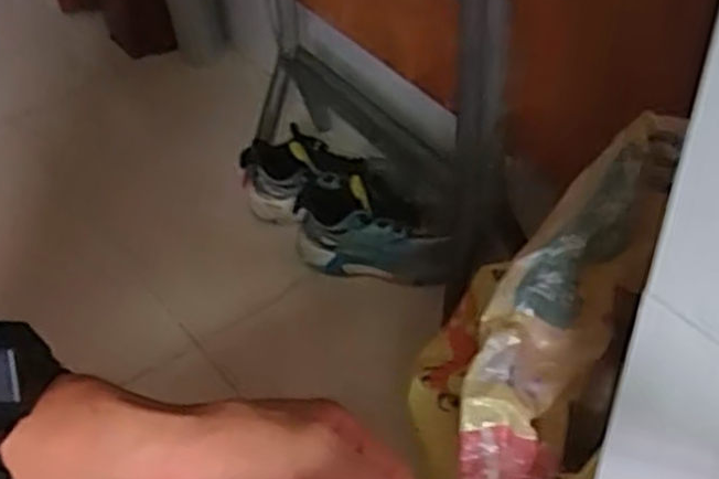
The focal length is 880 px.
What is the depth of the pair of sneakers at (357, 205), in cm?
111.1
